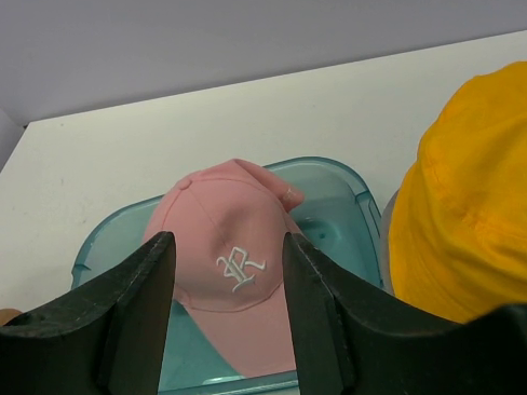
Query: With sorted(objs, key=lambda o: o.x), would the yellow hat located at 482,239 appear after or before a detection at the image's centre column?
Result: after
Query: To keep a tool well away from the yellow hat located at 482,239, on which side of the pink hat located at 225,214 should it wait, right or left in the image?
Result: left
